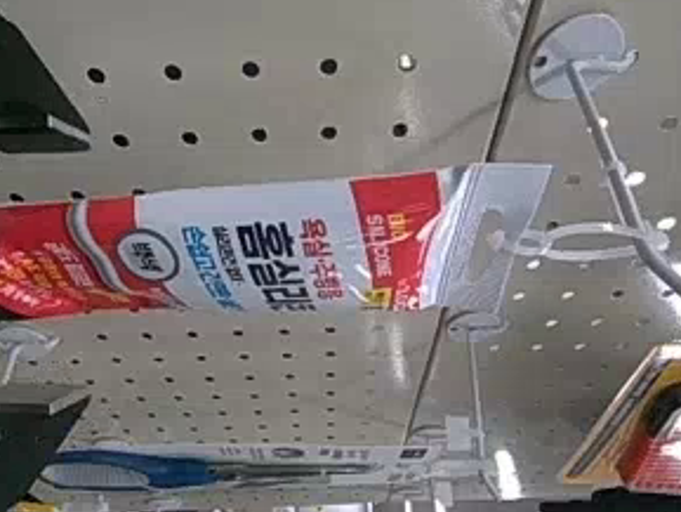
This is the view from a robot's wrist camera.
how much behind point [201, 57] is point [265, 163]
0.037 meters.
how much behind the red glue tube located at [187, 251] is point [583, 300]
0.192 meters.
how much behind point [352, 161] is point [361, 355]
0.120 meters.
